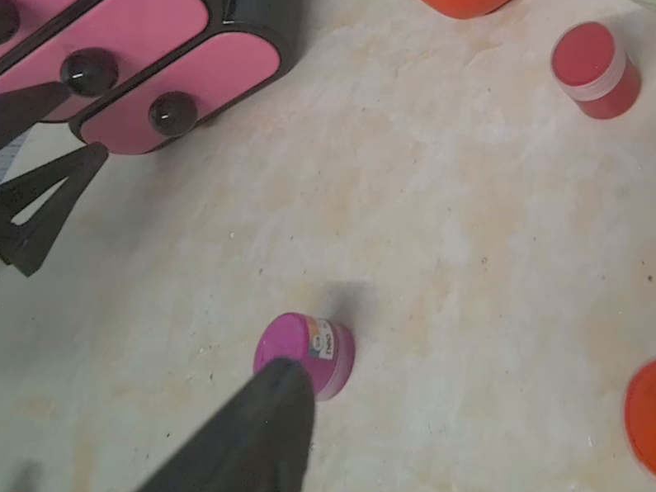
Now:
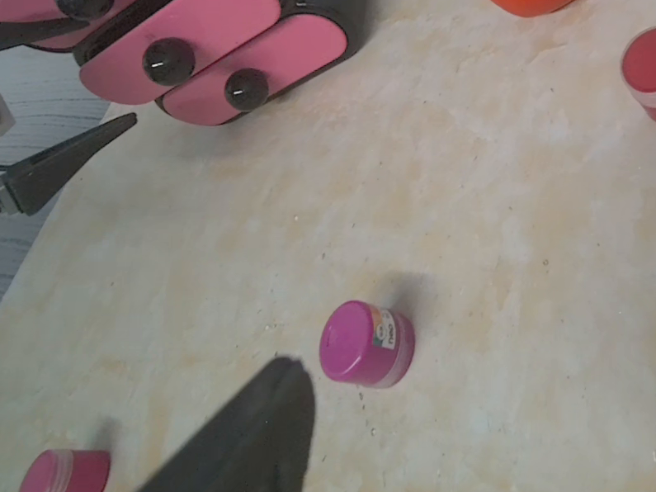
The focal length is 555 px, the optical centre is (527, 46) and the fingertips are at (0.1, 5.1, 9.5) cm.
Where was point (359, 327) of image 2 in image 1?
[295, 340]
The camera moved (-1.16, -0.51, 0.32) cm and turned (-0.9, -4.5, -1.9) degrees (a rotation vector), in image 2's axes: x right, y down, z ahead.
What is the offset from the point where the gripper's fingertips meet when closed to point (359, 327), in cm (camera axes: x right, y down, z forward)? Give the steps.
Same point in image 1: (295, 340)
Lens distortion: small
Corrected for the turn = (295, 340) rotated by (0.9, 4.5, 1.9) degrees = (337, 314)
Parallax in x = 337 − 359 = -22 px
Pixels from centre = 337 − 527 = -190 px
Depth = (focal length × move right − pixels from centre × move ahead) ÷ parallax = (555 × (-1.16) − (-190) × 0.32) ÷ (-22) = (-643.8 − (-60.8)) ÷ (-22) = -583 ÷ (-22) = 26.5 cm
Right of the camera ≈ -8.0 cm
Down from the camera ≈ 12.5 cm
Offset = (right, down, depth) − fingertips = (-8.0, 12.5, 26.5) − (0.1, 5.1, 9.5) = (-8.1, 7.4, 17.0) cm
Is that point where the fingertips would close? no
